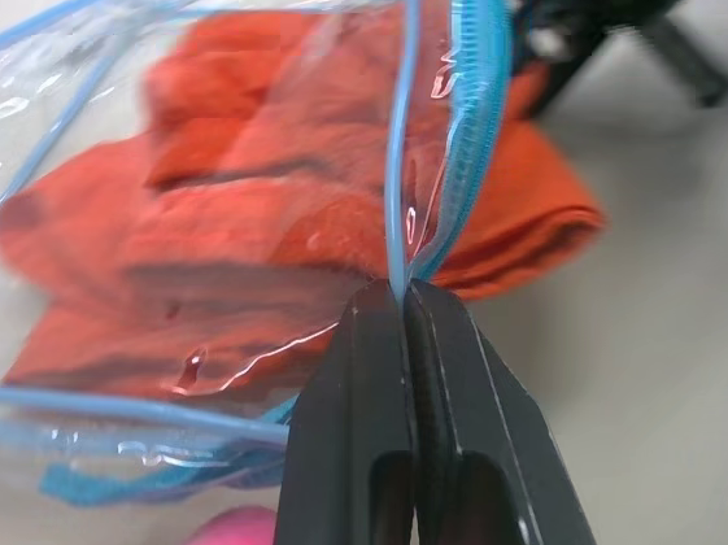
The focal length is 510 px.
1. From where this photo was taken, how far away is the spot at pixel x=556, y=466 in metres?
0.058 meters
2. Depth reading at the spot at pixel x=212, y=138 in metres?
0.175 meters
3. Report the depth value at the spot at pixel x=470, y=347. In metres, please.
0.070 meters
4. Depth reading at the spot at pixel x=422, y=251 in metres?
0.097 meters
